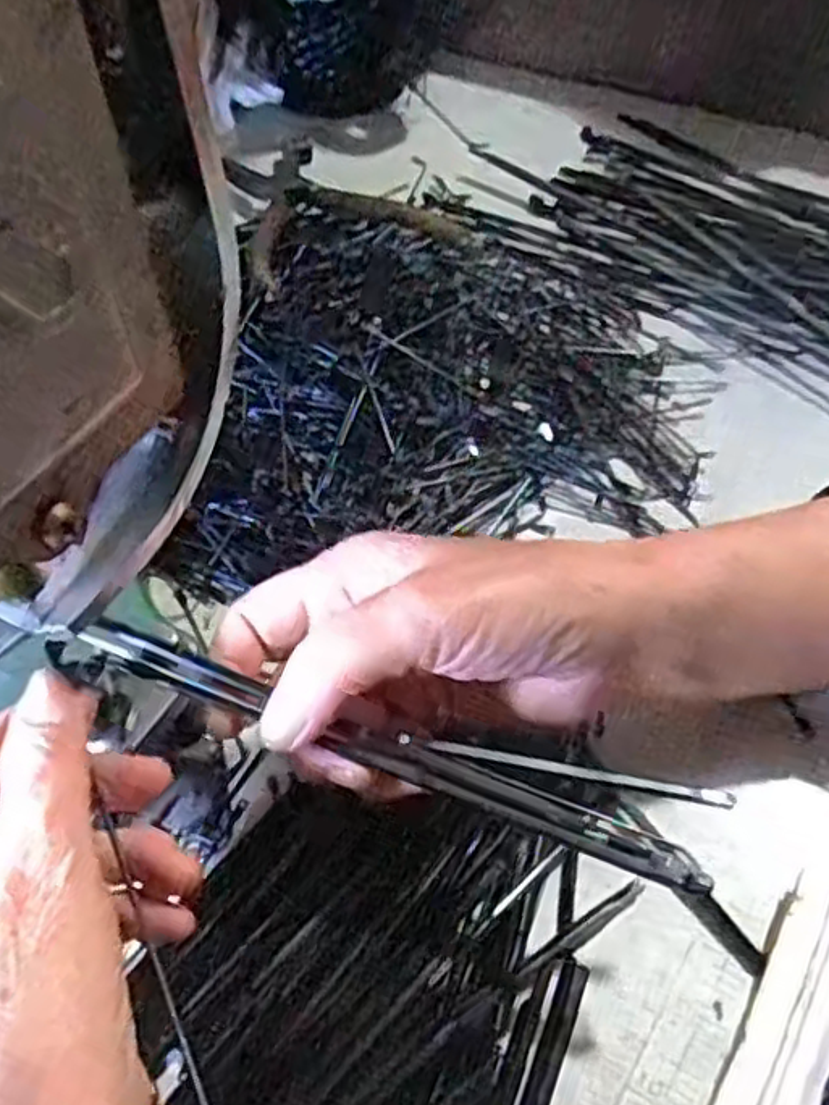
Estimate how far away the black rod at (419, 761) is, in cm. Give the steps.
Endpoints: (57, 640), (708, 882)
True size ~ 18.8 cm
Apparent size = sqrt((708 - 57)**2 + (882 - 640)**2) = 695 px
Focal length ~ 950 px
Distance from the camera = focal length * true size / apparent size = 950 * 18.8 / 695 = 25.7 cm
